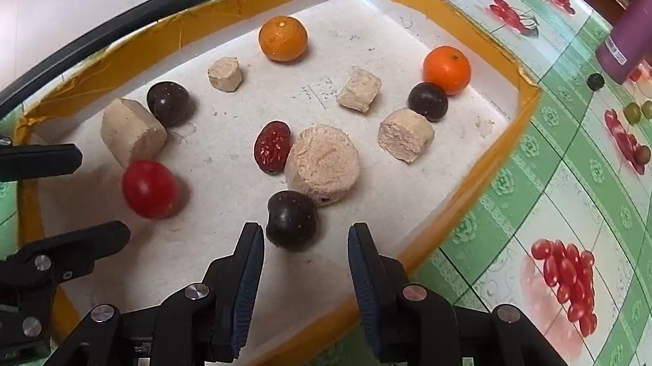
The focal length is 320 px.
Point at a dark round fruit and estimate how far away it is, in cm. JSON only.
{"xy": [293, 214], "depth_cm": 14.2}
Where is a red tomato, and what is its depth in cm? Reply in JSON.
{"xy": [148, 186], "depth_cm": 13.9}
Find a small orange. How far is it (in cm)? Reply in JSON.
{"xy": [445, 64], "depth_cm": 19.3}
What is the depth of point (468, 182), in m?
0.150
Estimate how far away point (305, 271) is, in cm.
14.8
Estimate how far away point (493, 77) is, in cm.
19.5
